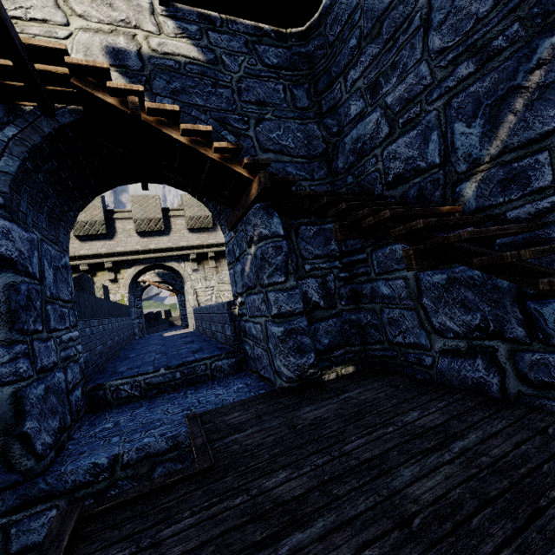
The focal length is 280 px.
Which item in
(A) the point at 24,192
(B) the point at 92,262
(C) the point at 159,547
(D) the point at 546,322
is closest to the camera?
(C) the point at 159,547

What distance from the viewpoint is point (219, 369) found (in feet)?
18.2

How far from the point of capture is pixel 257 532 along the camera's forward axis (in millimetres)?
1741

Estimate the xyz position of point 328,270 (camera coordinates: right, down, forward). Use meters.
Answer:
(0.84, -0.11, 4.57)

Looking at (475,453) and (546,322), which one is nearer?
(475,453)

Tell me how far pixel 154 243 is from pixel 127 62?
11.4 meters

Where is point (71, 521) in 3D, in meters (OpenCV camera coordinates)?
(-1.51, 1.79, 2.03)

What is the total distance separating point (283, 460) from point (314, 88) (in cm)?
544

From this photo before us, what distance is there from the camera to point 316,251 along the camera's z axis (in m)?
4.53

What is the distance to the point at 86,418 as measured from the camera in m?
4.50

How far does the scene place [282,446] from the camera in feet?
8.76

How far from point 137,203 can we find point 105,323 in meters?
8.37

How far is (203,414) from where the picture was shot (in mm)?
3787

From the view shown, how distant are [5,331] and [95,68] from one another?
2787mm

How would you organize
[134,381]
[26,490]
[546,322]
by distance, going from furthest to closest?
[134,381]
[26,490]
[546,322]

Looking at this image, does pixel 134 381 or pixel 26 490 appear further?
pixel 134 381

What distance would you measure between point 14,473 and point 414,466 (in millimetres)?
3606

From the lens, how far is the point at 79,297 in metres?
5.26

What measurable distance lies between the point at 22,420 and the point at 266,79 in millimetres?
5542

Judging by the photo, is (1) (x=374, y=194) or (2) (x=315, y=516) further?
(1) (x=374, y=194)

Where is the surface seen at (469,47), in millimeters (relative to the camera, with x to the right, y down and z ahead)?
(1853, -2222, 2678)

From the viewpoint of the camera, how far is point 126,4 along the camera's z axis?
3.84m

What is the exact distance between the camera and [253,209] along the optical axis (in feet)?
13.6
